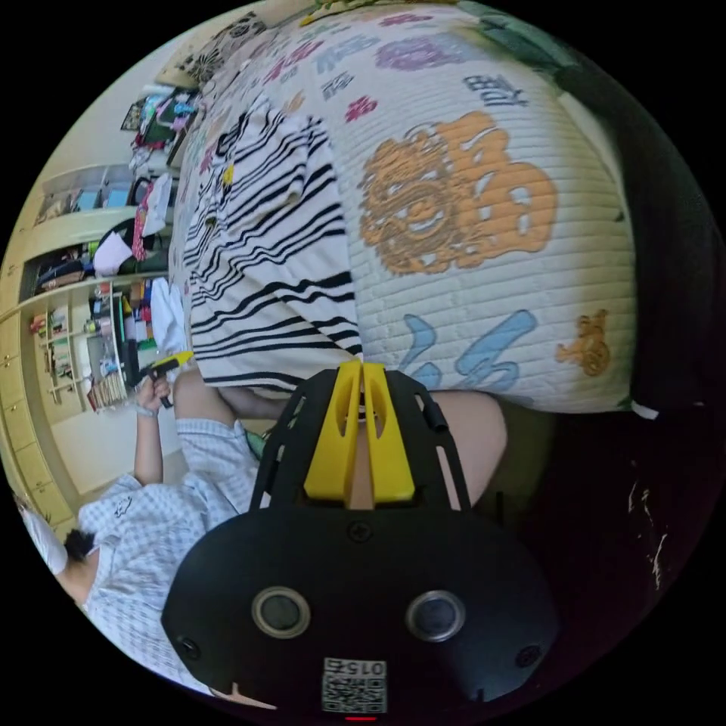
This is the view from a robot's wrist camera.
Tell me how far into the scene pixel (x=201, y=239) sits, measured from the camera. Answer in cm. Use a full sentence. Pixel (x=201, y=239) has a depth from the camera of 38.3 cm.
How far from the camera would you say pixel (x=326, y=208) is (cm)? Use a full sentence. Pixel (x=326, y=208) sits 19.1 cm from the camera.
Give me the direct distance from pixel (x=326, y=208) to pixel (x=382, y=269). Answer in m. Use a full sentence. A straight line from pixel (x=326, y=208) to pixel (x=382, y=269) would be 0.101 m long.
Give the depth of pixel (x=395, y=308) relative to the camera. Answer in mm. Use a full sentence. The range from the camera to pixel (x=395, y=308) is 183 mm.
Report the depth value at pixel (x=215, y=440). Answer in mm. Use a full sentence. Relative to the camera, pixel (x=215, y=440) sits at a depth of 398 mm.
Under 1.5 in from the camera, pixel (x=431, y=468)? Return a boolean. False
